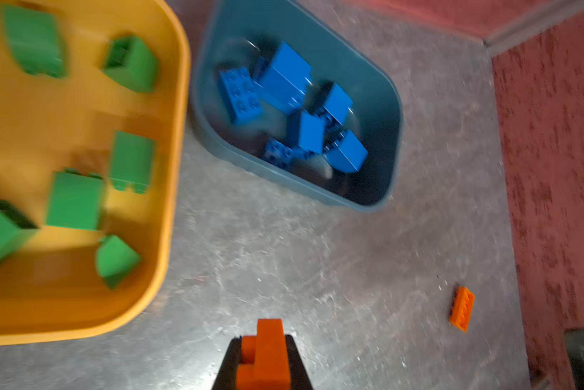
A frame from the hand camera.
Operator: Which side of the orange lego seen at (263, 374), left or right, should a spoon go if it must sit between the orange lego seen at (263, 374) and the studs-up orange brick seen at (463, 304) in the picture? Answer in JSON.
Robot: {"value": "right"}
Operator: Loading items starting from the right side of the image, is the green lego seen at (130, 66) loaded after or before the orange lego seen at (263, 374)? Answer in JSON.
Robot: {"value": "after"}
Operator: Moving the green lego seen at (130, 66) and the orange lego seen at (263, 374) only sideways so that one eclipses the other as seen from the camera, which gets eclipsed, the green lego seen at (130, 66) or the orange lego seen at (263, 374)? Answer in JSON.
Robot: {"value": "the green lego"}
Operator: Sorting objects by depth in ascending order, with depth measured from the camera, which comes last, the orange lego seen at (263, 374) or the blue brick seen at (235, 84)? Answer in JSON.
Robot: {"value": "the blue brick"}
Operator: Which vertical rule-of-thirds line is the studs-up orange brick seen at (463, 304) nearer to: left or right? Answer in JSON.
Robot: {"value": "right"}
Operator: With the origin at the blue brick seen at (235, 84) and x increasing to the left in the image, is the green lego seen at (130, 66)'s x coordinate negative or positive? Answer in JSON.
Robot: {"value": "positive"}
